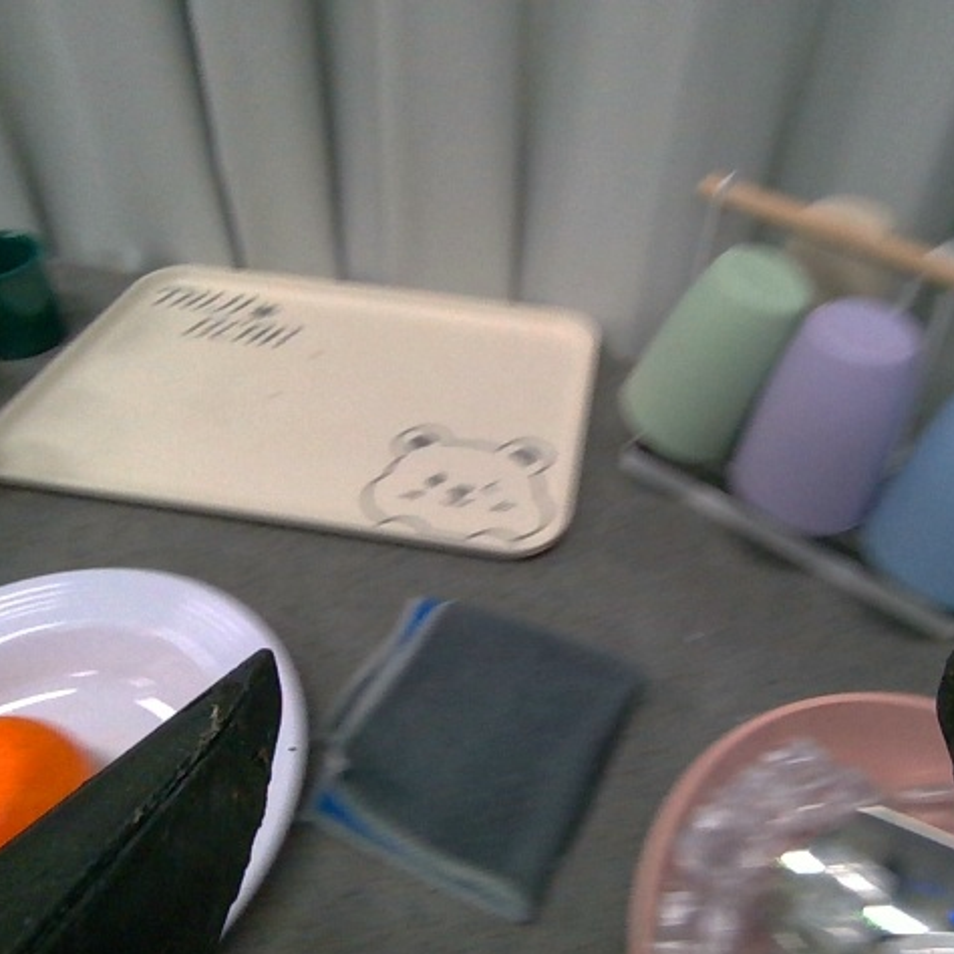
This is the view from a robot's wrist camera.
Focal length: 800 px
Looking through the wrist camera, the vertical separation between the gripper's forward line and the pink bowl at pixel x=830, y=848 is 7 inches down.
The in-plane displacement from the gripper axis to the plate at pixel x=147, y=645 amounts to 8 inches left and 7 inches down.
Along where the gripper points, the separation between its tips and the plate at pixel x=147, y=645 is 9 inches.
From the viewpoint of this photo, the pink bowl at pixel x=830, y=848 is 11 inches away.
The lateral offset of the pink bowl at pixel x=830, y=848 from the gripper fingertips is 4 inches right.
